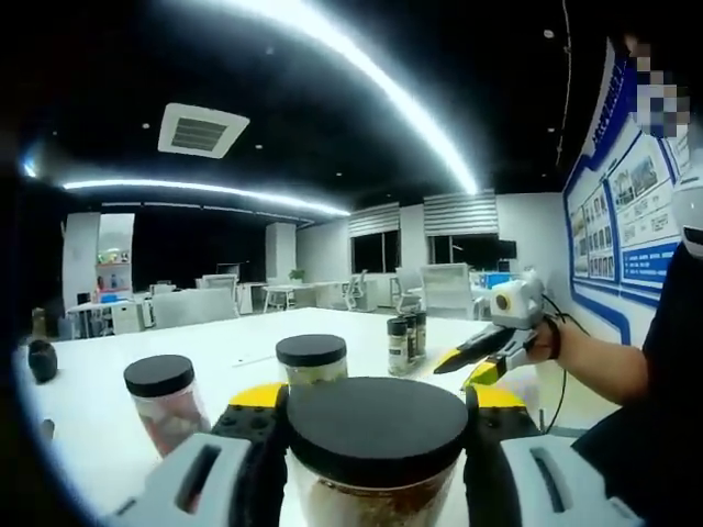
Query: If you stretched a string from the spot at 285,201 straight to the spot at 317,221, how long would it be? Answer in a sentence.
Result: distance from the spot at 285,201 to the spot at 317,221 is roughly 2.02 metres
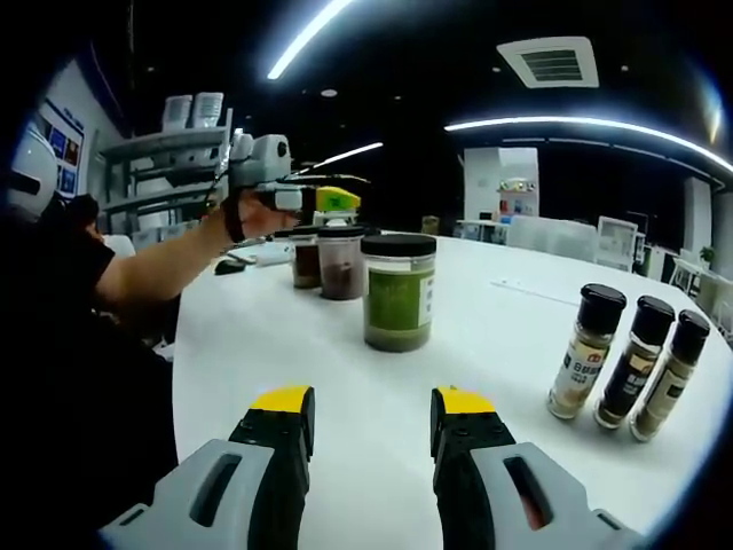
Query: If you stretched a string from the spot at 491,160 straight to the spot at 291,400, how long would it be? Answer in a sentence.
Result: distance from the spot at 491,160 to the spot at 291,400 is roughly 5.84 metres
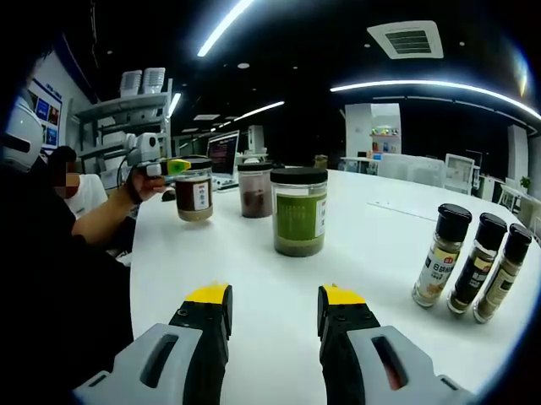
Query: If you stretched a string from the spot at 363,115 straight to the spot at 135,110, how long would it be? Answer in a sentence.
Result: distance from the spot at 363,115 to the spot at 135,110 is roughly 5.64 metres
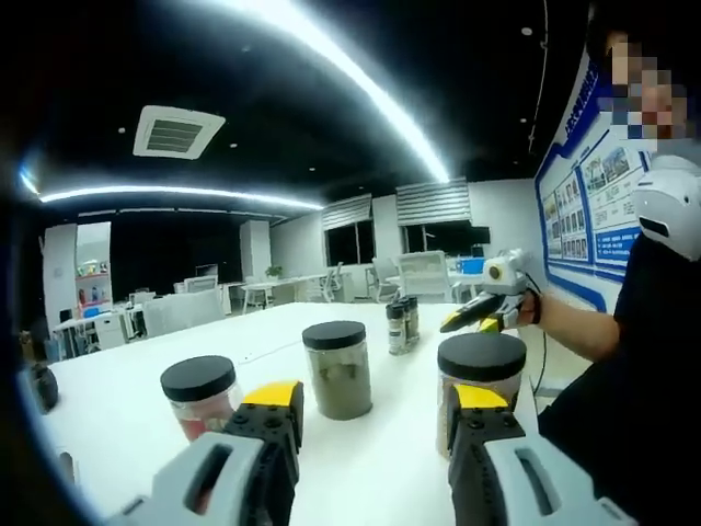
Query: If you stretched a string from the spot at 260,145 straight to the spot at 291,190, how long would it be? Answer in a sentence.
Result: distance from the spot at 260,145 to the spot at 291,190 is roughly 1.90 metres
